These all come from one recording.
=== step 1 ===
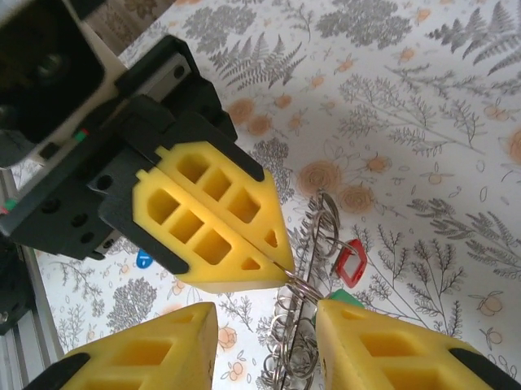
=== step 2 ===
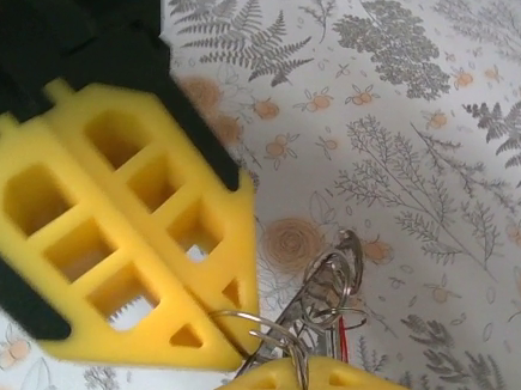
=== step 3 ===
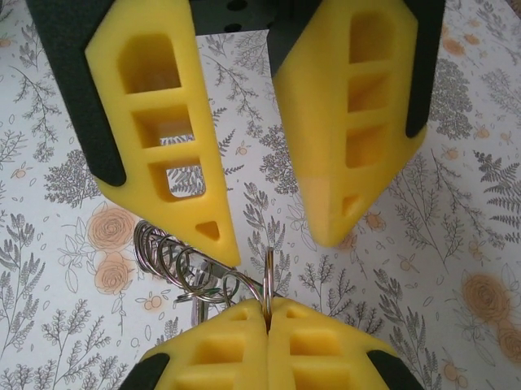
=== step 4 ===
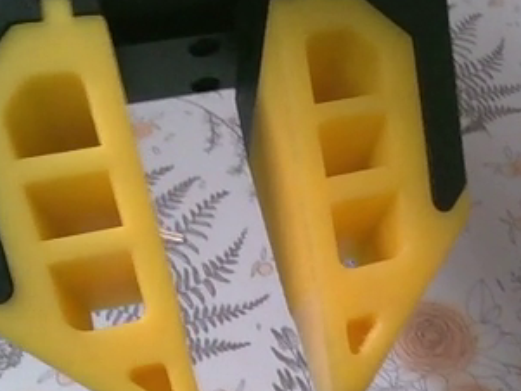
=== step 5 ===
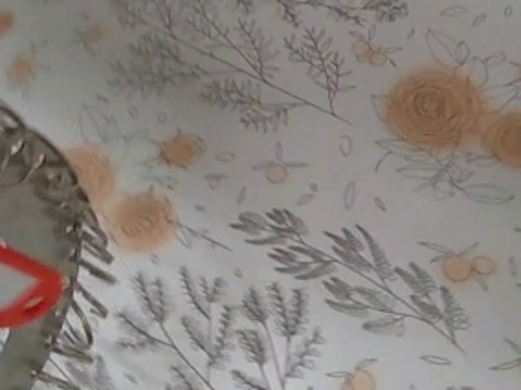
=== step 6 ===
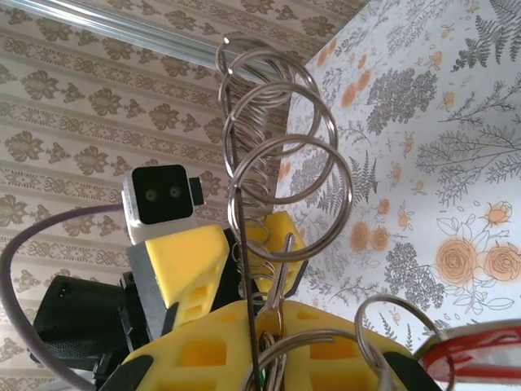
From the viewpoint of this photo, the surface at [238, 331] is 7.3 cm away.
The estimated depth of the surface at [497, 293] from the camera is 24.2 cm.
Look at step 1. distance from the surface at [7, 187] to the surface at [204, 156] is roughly 58.7 cm
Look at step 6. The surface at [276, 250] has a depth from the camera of 17.9 cm.
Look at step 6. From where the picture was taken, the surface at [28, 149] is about 68.7 cm away.
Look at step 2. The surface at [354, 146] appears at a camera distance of 34.7 cm.
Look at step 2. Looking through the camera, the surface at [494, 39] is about 42.1 cm away.
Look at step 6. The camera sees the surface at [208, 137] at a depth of 81.4 cm.
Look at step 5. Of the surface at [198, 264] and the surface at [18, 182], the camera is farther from the surface at [198, 264].
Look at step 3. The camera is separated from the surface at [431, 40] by 6.9 cm.
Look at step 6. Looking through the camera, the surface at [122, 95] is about 75.5 cm away.
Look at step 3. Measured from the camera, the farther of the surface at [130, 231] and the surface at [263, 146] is the surface at [263, 146].
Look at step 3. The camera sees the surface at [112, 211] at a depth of 27.9 cm.
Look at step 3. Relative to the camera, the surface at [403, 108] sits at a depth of 7.4 cm.
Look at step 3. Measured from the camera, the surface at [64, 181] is 28.6 cm away.
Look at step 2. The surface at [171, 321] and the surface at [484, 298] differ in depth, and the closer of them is the surface at [171, 321].
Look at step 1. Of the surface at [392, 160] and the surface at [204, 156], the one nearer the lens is the surface at [204, 156].
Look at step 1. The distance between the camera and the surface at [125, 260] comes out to 35.2 cm.
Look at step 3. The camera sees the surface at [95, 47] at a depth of 5.6 cm.
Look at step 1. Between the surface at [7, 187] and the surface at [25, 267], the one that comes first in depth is the surface at [25, 267].
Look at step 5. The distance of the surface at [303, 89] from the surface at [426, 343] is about 13.3 cm.
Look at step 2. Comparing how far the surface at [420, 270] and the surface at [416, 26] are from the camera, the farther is the surface at [416, 26].
